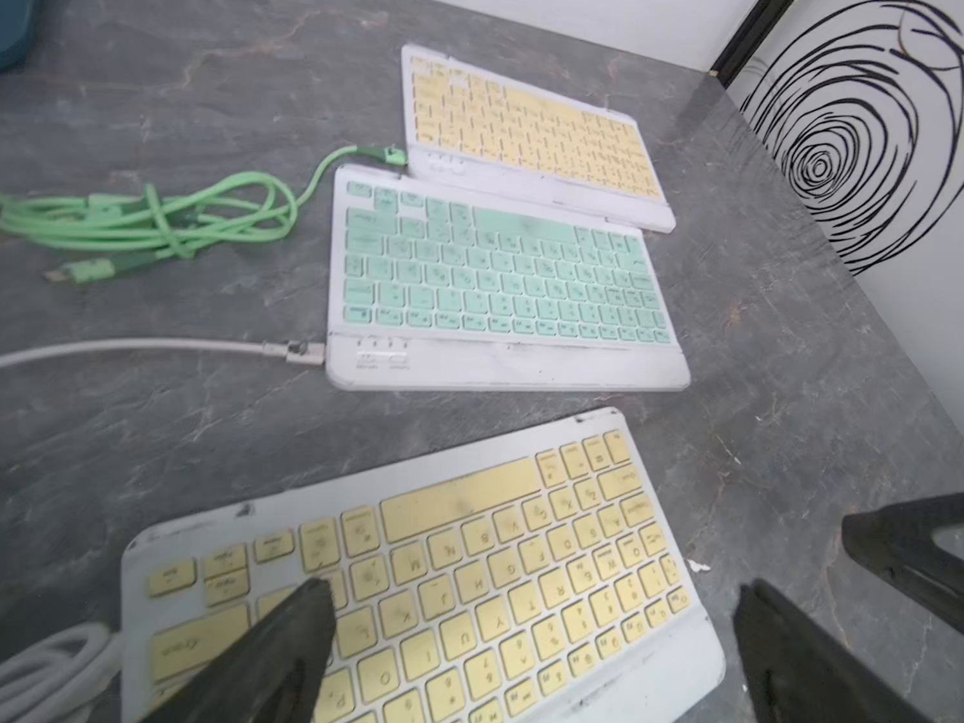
Out of the wireless keyboard seen at (496, 558) and the green keyboard seen at (449, 265), which one is the farther away?
(A) the green keyboard (B) the wireless keyboard
Answer: (A)
If you measured the green keyboard seen at (449, 265) with a tape, what would you get along its longest side?
(A) 23.1 centimeters (B) 11.2 centimeters (C) 5.4 centimeters
Answer: (A)
